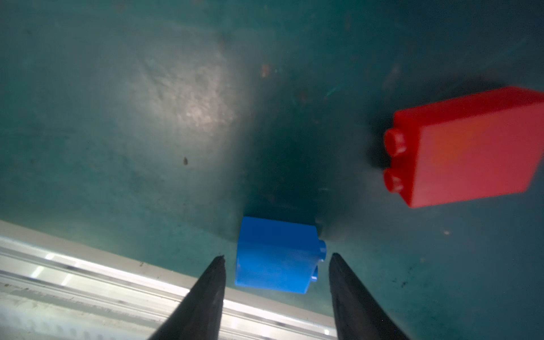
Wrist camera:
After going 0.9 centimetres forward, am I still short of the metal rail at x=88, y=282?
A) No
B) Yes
B
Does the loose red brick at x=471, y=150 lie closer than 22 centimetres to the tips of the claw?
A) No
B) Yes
B
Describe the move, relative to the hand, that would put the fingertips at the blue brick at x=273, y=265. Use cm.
0.1 centimetres to the right, then 0.6 centimetres up, then 0.0 centimetres back
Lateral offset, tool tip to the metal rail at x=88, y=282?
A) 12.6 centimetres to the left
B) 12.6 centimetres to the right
A
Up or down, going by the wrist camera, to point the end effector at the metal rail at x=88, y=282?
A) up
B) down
B
